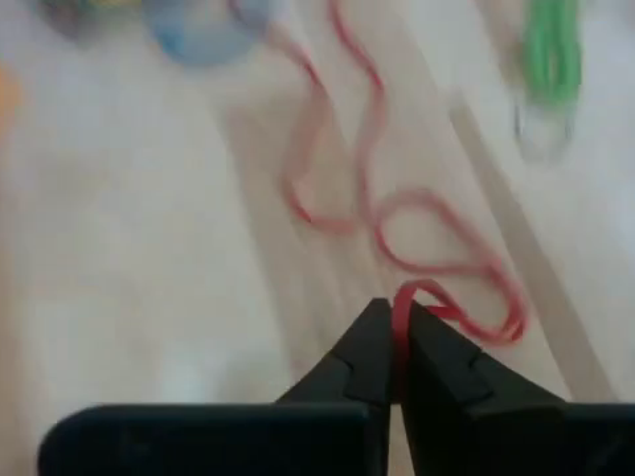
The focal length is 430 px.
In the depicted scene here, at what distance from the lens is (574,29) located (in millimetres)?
171

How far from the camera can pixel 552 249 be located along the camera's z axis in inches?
6.10

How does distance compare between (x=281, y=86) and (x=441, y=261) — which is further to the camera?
(x=281, y=86)

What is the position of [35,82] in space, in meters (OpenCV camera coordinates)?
(-0.117, -0.065, 0.189)

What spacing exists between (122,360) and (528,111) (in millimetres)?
183

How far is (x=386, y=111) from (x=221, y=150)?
6.9 centimetres

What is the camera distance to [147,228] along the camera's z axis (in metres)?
0.17

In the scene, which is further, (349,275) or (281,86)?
(281,86)

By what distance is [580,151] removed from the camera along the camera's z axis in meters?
0.16

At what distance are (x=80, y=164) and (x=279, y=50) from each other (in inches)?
3.67

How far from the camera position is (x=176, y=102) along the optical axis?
0.18 m

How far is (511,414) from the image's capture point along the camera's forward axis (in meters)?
0.04

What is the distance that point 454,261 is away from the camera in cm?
15.7

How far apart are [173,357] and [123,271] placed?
0.04 meters

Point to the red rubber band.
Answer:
[385, 217]

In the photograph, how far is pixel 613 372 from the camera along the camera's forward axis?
0.467 ft

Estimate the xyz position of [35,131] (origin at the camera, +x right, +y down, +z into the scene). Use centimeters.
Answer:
(-11.4, -4.3, 18.3)
